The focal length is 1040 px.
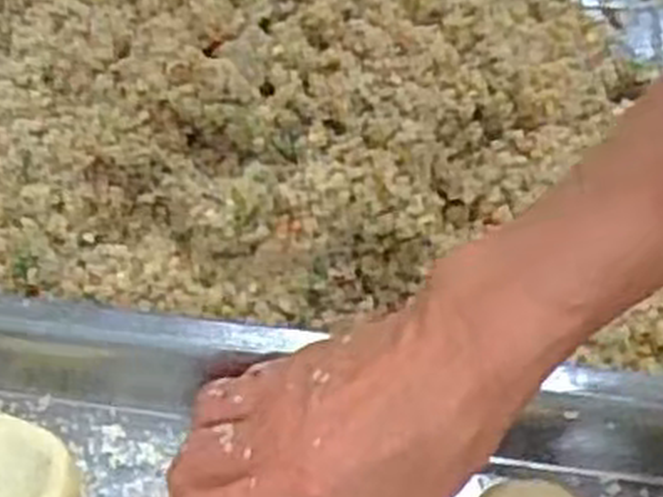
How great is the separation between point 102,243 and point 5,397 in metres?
0.107

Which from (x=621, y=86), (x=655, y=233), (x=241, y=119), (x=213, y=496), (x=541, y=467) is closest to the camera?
(x=655, y=233)

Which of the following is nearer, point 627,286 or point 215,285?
point 627,286

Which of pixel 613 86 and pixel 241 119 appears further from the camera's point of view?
pixel 613 86

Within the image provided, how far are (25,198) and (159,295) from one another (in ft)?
0.281

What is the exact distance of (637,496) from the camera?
437 millimetres

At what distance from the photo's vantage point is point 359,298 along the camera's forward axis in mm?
537

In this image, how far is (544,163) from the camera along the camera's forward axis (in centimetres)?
58.3

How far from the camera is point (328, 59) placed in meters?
0.533

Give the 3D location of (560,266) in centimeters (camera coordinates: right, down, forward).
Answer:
(6.9, 0.6, 32.5)

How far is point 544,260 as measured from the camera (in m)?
0.327

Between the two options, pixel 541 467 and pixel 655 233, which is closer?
pixel 655 233

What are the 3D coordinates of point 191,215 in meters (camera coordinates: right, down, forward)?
(-0.069, -0.017, 0.515)

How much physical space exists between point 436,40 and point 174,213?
0.554 feet

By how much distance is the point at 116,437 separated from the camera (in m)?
0.433

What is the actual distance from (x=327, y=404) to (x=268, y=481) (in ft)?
0.106

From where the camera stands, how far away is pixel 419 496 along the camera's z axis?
34.4 centimetres

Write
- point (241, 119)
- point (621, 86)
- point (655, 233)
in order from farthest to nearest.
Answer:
point (621, 86) > point (241, 119) > point (655, 233)

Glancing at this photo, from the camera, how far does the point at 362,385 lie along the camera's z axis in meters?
0.342

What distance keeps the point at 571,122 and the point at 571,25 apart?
122 millimetres

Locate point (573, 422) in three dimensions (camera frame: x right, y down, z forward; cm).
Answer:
(9.6, 7.0, 42.9)

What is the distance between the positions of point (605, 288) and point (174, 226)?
25.1 cm

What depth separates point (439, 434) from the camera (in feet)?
1.105
